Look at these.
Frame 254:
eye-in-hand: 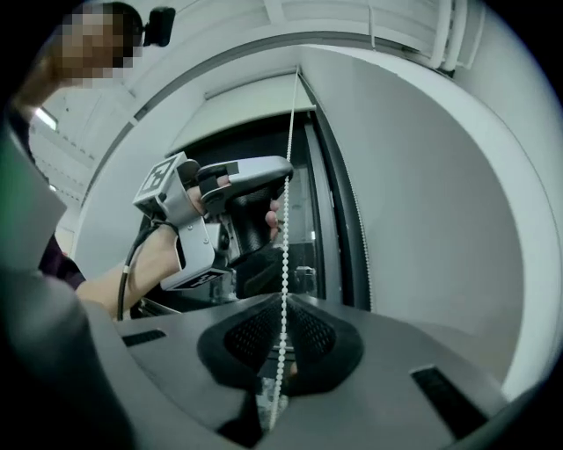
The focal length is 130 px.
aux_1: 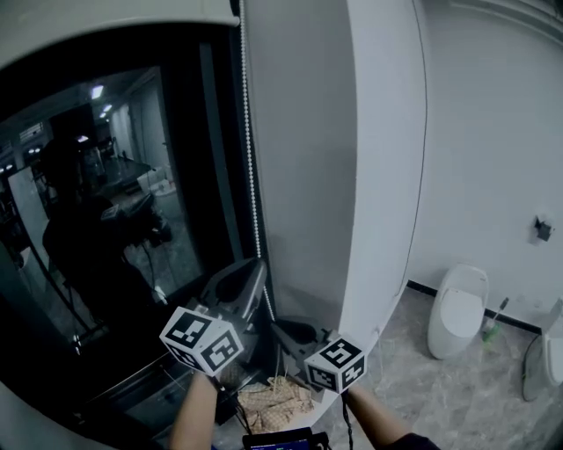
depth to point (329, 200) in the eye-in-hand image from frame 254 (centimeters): 31.0
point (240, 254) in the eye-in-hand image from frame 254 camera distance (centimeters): 15.8
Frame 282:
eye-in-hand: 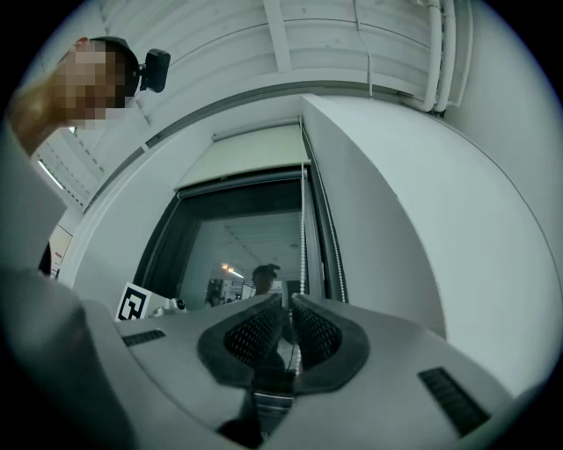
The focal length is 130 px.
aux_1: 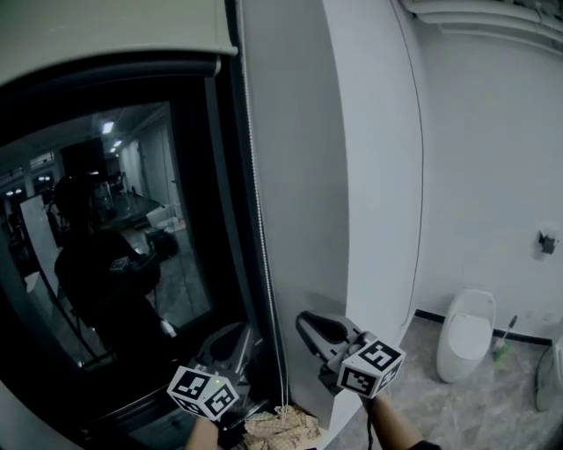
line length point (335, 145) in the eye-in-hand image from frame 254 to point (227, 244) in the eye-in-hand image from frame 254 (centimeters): 37.5
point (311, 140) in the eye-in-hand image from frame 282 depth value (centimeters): 63.8
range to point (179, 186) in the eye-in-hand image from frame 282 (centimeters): 64.8
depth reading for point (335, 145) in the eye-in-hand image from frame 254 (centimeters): 32.9
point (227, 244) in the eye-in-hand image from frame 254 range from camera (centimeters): 14.5
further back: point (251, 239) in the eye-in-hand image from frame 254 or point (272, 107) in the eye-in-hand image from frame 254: point (272, 107) in the eye-in-hand image from frame 254
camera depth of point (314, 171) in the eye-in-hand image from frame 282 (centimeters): 51.6
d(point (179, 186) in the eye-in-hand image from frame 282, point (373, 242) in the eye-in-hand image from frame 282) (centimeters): 91.1
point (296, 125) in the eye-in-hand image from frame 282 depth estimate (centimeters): 92.2
